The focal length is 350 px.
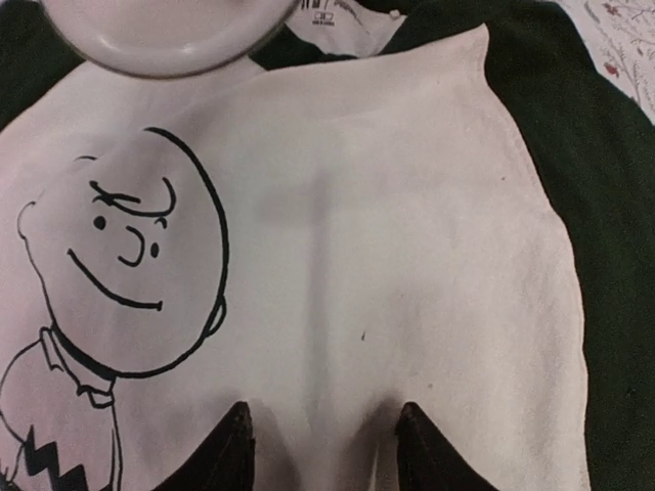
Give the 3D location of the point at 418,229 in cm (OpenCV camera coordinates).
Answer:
(3.1, -0.3, 11.3)

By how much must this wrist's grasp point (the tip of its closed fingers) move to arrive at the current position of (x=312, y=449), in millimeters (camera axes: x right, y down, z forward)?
(-4, 11, 0)

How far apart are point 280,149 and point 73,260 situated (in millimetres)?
96

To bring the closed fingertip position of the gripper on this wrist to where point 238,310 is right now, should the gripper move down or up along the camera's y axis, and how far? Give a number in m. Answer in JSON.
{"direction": "up", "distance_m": 0.030}

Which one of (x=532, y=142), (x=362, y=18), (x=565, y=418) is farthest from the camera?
(x=362, y=18)

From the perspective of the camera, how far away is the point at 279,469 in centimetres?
9.1

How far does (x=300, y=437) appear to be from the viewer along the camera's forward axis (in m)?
0.094

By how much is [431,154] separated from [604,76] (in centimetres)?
13.9

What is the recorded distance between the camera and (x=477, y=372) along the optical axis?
97 millimetres

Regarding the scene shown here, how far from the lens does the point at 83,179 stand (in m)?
0.128

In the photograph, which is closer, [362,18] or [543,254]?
[543,254]

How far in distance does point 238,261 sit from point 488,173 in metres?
0.094

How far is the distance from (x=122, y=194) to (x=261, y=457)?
11.0 cm

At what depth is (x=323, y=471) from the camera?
0.090 meters

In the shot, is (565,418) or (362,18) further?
(362,18)

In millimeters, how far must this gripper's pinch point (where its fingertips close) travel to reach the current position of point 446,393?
38

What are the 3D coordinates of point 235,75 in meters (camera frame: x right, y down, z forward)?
(-0.040, -0.073, 0.140)

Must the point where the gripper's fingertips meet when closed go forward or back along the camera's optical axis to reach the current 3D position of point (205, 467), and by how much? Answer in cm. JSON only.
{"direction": "back", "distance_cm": 3.3}

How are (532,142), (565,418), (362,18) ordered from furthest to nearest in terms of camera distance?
1. (362,18)
2. (532,142)
3. (565,418)

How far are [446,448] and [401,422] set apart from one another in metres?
0.023

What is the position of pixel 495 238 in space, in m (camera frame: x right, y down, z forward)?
(0.059, 0.000, 0.110)

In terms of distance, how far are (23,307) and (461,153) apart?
7.61 inches

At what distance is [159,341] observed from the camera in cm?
10.6

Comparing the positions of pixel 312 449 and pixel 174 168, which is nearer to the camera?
pixel 312 449

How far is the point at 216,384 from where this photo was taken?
0.100 meters

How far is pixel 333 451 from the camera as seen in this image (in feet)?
0.302

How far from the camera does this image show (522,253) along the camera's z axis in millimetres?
108
